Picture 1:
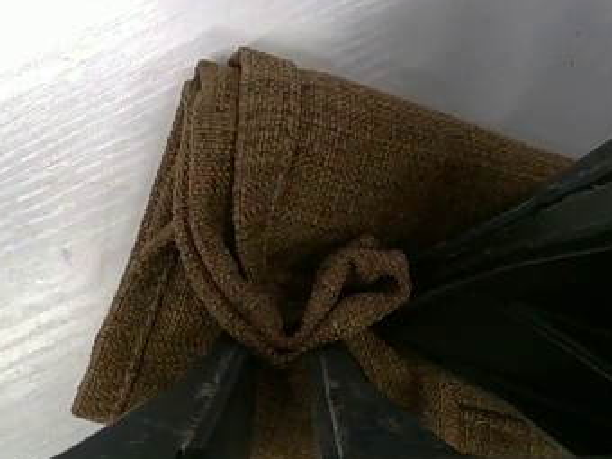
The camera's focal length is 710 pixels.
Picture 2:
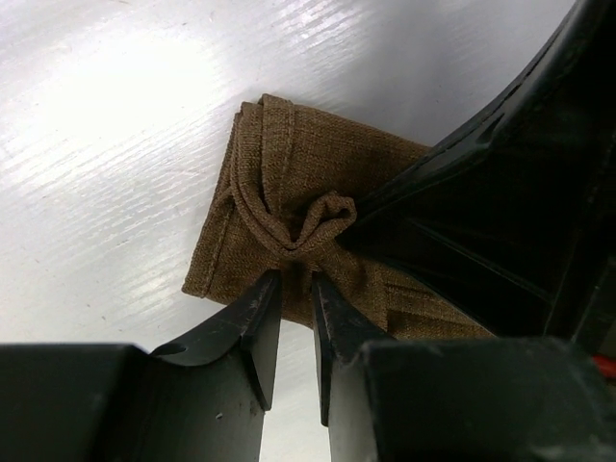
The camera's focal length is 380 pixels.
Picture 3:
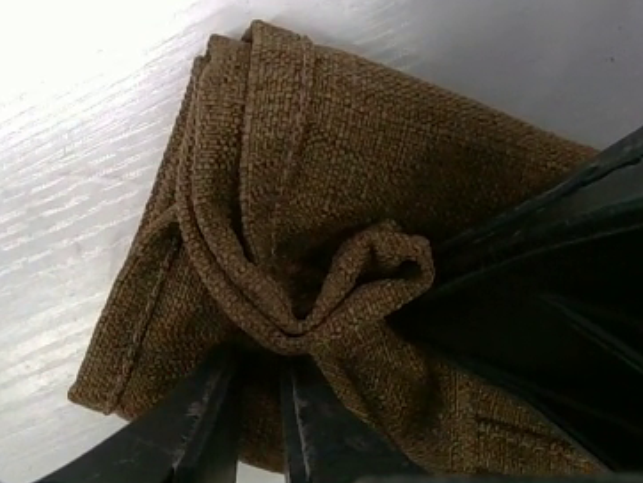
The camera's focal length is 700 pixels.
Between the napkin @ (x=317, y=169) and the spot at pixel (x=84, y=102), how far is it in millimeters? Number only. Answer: 48
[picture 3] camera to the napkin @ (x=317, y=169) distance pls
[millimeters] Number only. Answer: 128
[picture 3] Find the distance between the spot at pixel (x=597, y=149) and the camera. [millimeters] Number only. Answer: 145
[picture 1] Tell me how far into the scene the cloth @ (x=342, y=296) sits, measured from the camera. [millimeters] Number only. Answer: 135
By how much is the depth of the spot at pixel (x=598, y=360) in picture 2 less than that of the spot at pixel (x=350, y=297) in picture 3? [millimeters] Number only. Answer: 44
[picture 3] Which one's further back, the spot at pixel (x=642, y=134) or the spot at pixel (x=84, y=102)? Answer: spot at pixel (x=84, y=102)
